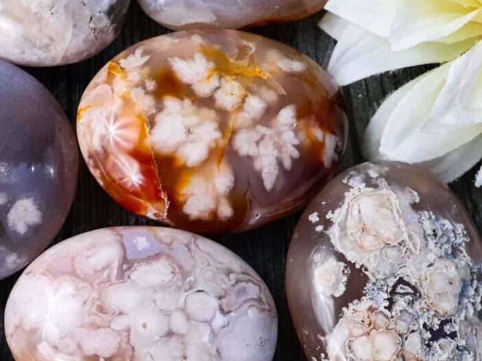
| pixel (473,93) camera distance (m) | 0.262 |
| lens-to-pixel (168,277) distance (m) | 0.265 |
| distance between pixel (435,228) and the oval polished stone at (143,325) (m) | 0.070 |
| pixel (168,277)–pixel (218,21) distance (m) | 0.067 |
